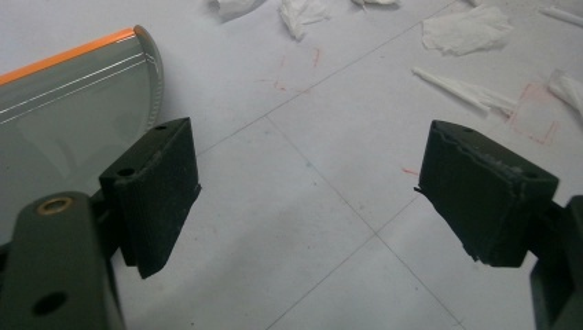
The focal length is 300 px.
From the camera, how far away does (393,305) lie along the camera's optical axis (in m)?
0.131

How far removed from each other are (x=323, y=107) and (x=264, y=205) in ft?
0.239

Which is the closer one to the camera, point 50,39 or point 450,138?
point 450,138

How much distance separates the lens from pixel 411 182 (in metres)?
0.161

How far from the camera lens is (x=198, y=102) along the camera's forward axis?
0.616ft

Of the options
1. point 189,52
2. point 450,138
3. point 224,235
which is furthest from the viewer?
point 189,52

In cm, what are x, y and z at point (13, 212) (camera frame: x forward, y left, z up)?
(15.0, 14.1, -2.4)

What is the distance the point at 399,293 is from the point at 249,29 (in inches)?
7.81

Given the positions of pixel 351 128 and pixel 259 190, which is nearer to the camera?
pixel 259 190

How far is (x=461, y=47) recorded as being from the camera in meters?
0.210

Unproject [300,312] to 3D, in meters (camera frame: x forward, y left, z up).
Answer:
(0.130, -0.004, -0.065)

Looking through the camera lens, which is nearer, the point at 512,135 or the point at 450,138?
the point at 450,138

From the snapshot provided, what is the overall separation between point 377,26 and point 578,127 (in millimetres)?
142

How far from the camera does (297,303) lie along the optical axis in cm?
13.2

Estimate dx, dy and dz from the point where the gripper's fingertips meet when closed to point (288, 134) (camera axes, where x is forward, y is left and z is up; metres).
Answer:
(0.069, 0.007, 0.014)

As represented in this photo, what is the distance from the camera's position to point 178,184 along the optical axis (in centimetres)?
9.0

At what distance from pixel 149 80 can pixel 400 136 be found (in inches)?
6.39

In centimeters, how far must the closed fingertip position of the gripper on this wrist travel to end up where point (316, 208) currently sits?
5.4

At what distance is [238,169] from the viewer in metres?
0.165

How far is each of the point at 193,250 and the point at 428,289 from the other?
11.1 cm

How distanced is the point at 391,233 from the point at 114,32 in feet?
0.768

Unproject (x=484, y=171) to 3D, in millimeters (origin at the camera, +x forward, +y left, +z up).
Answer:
(74, -48, -1)

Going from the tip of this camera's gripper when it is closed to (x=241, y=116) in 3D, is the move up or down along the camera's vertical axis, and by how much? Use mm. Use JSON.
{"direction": "up", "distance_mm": 25}

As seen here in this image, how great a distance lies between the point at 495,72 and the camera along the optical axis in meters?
0.201

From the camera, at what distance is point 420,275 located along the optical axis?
0.137 meters

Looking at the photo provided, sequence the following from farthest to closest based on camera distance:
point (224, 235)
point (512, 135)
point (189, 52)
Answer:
point (189, 52) > point (512, 135) > point (224, 235)

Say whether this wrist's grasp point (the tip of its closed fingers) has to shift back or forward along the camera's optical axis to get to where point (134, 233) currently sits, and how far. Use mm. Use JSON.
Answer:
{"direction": "back", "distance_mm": 36}
